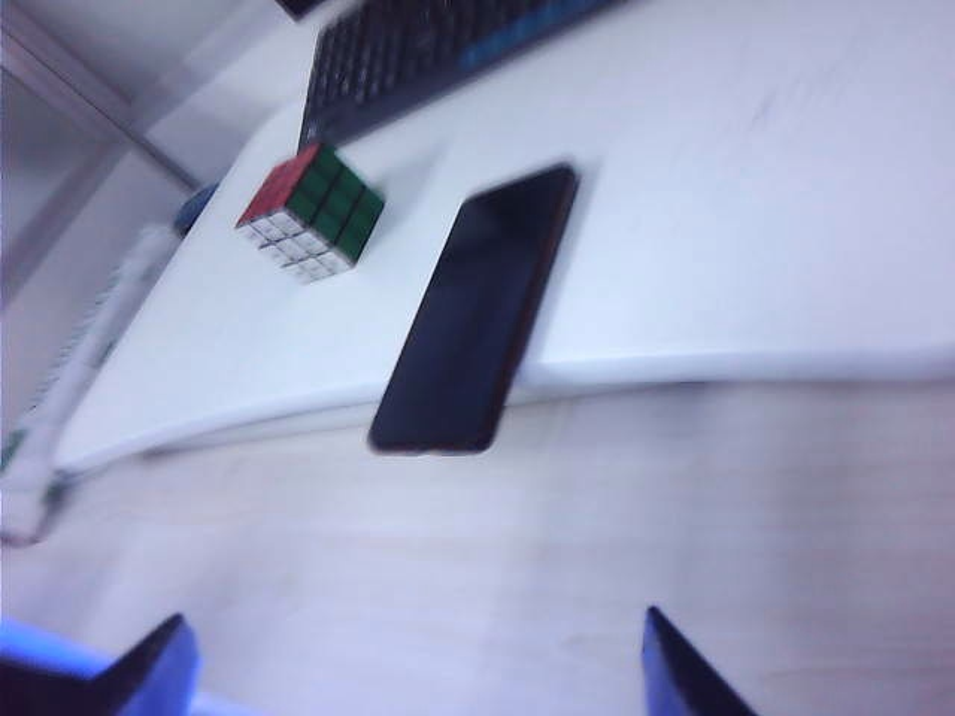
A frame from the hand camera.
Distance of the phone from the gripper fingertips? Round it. 22 cm, roughly.
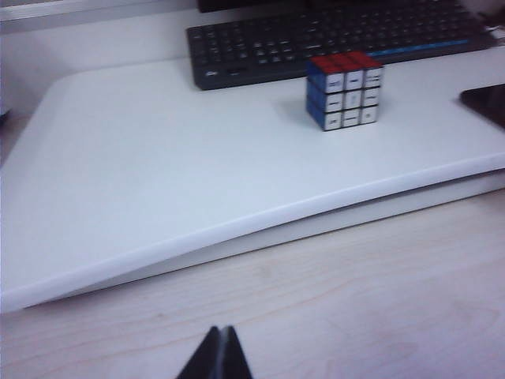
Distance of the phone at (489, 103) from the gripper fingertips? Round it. 38 cm, roughly.
